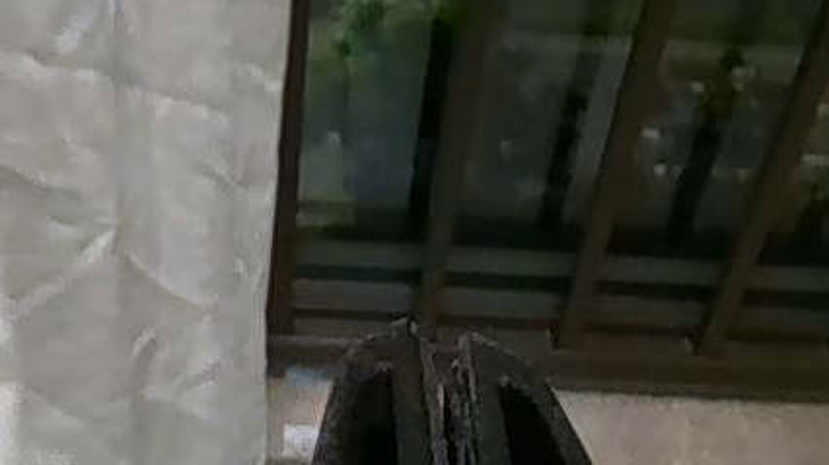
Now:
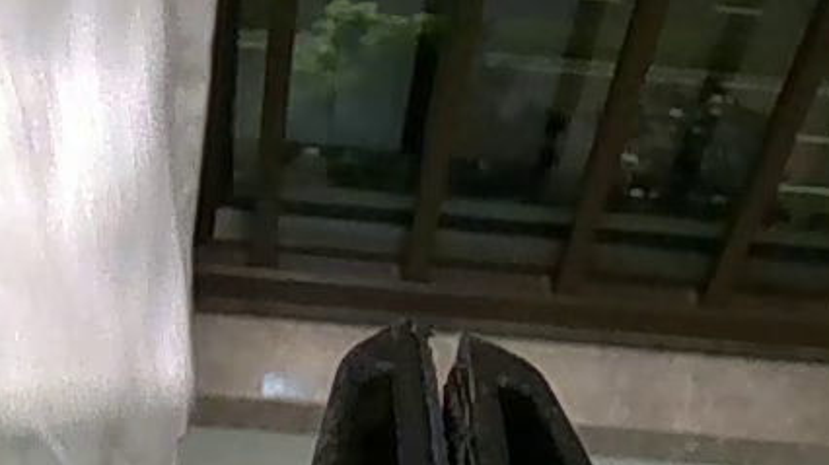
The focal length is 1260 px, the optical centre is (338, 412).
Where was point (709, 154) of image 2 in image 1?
[700, 212]
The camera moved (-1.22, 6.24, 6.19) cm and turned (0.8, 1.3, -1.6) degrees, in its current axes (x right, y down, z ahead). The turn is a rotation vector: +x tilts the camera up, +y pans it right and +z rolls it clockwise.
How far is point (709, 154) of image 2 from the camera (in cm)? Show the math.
Match in image 1: (700, 212)
Lens distortion: small
With the camera's turn undone = (700, 212) rotated by (-0.8, -1.3, 1.6) degrees = (674, 241)
Parallax in y = 241 - 154 = 87 px
Pixels from centre = 241 - 412 = -171 px
Depth = (focal length * move down - pixels from centre * move ahead) / parallax = (1260 * 6.24 - (-171) * 6.19) / 87 = (7862.4 - (-1058.49)) / 87 = 8920.89 / 87 = 102.5 cm
